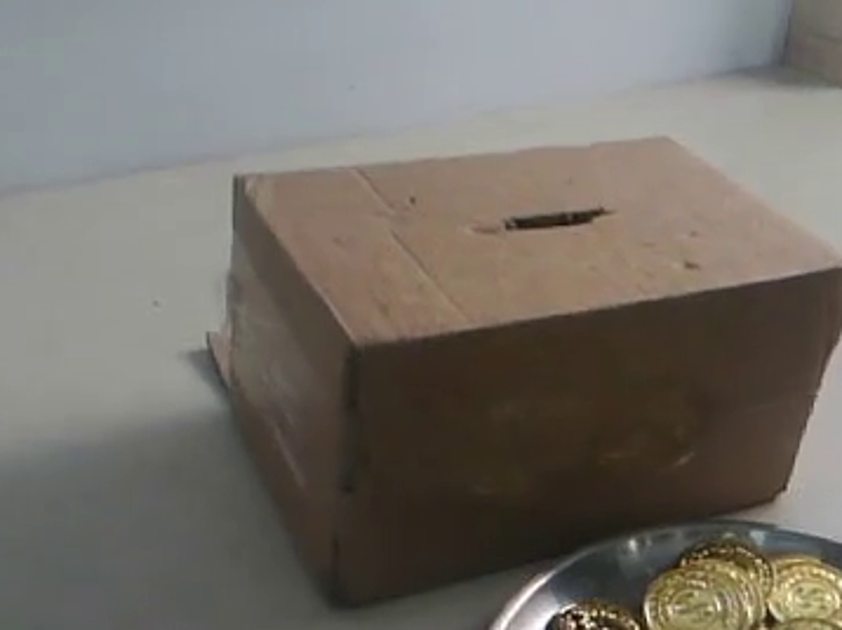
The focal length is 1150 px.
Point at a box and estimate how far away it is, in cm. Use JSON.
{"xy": [502, 358], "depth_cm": 36.5}
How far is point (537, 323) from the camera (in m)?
0.364
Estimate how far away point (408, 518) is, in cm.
38.2
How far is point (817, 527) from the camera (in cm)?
46.3
